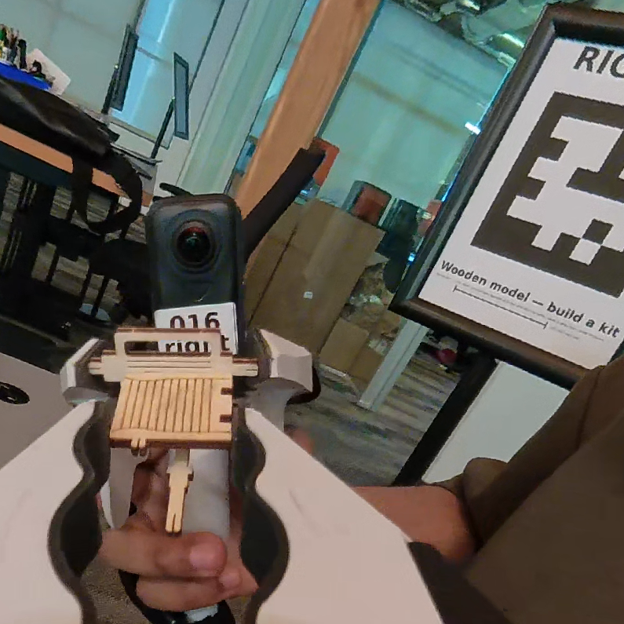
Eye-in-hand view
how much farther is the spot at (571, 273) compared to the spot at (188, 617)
The spot at (571, 273) sits 46.1 centimetres further back.
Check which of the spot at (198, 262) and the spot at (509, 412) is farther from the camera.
The spot at (509, 412) is further.
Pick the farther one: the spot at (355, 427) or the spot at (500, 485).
The farther one is the spot at (355, 427).
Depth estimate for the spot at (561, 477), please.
32.1 centimetres, roughly.
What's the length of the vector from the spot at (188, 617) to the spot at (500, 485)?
Roughly 24.2 centimetres in a straight line.
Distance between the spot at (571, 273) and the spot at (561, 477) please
Looks like 41.3 centimetres.
